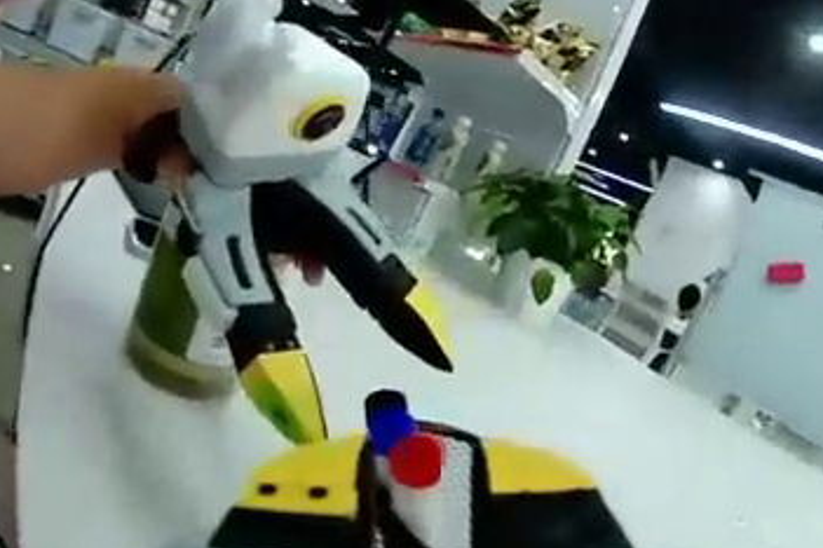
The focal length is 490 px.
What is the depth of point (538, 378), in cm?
64.4
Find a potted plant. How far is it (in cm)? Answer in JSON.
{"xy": [561, 240], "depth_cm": 92.6}
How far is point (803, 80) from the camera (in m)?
2.758
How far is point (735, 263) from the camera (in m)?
1.201
